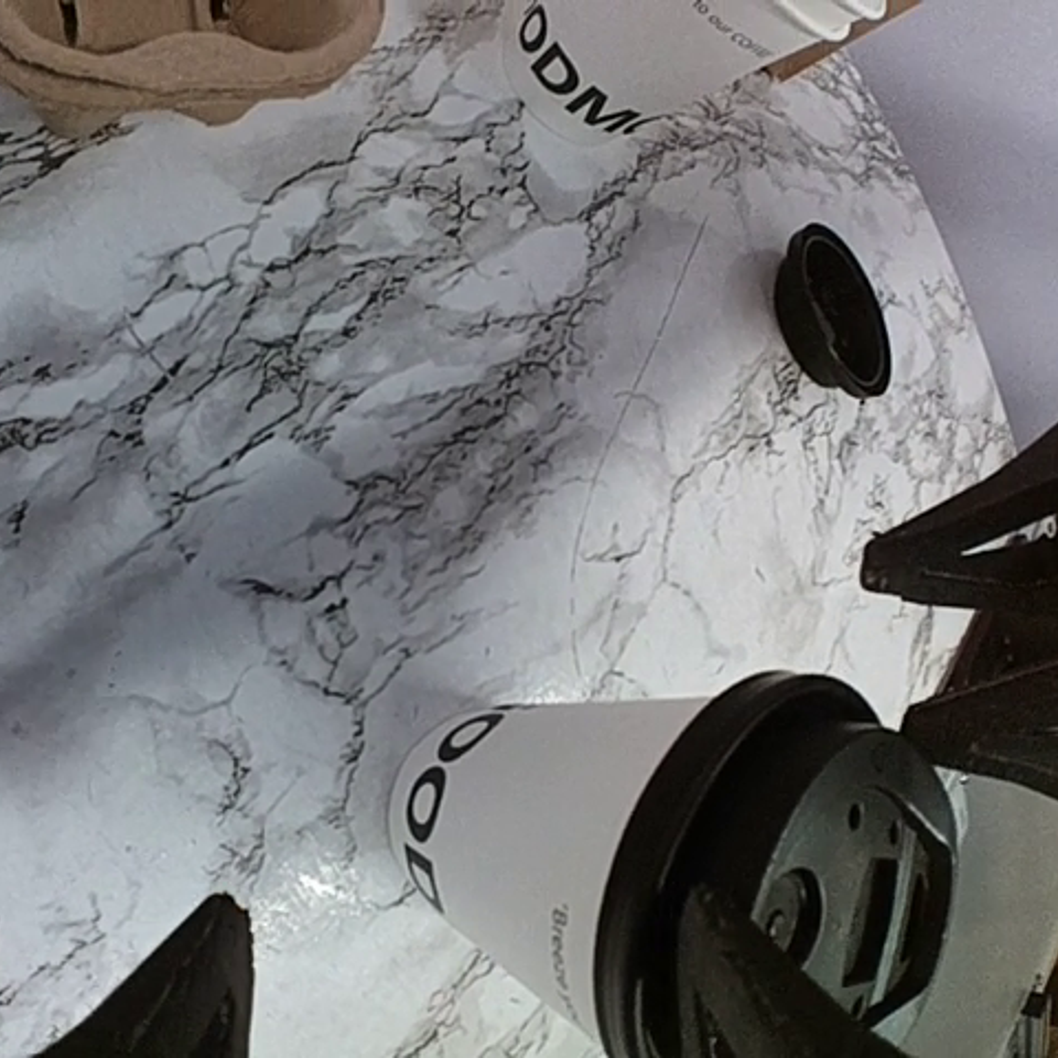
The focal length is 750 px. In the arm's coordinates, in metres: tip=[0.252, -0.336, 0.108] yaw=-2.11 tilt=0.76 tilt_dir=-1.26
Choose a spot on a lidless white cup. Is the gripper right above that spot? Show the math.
Lidless white cup: at (598, 71)
Where the gripper would land: (257, 793)
Gap right in the image: about 0.098 m
Gap up in the image: about 0.228 m
Image right, in the arm's axes = (cos(yaw), sin(yaw)) = (cos(-2.11), sin(-2.11)) = (-0.513, -0.858)
Image up, in the arm's axes = (-sin(yaw), cos(yaw)) = (0.858, -0.513)
Move = gap right * image right + gap up * image up = 0.098 * (-0.513, -0.858) + 0.228 * (0.858, -0.513) = (0.145, -0.201) m
New position = tip + move = (0.252, -0.336) + (0.145, -0.201) = (0.397, -0.537) m
Length of the move = sqrt(0.145^2 + (-0.201)^2) = 0.248 m
Lined up (within 0.02 m)? 0.248 >= 0.02, so no
